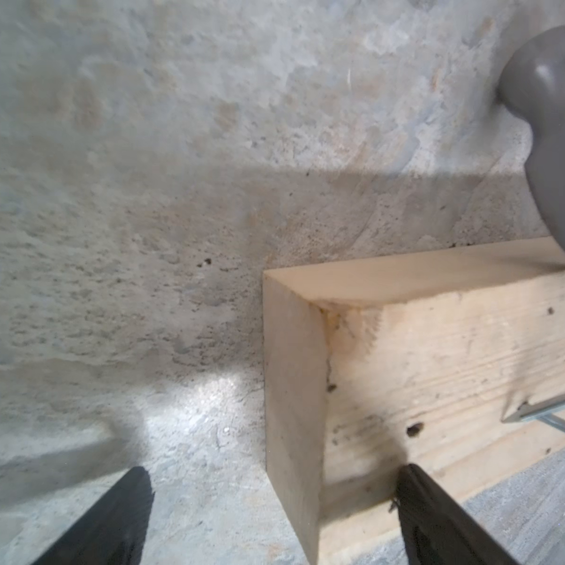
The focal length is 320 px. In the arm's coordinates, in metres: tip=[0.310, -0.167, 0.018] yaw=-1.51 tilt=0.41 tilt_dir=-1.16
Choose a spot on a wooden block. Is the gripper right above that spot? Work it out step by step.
Wooden block: pixel (474, 344)
Going straight down, the gripper lands at: (274, 474)
Error right in the image ≈ 0.050 m
Error up in the image ≈ 0.041 m
Image right, in the arm's axes = (cos(yaw), sin(yaw)) = (cos(-1.51), sin(-1.51)) = (0.061, -0.998)
Image up, in the arm's axes = (-sin(yaw), cos(yaw)) = (0.998, 0.061)
Move = error right × image right + error up × image up = 0.050 × (0.061, -0.998) + 0.041 × (0.998, 0.061) = (0.044, -0.047) m
New position = tip + move = (0.310, -0.167) + (0.044, -0.047) = (0.354, -0.214) m
Length of the move = √(0.044² + (-0.047)²) = 0.064 m
Lined up (within 0.02 m)? 0.064 ≥ 0.02, so no
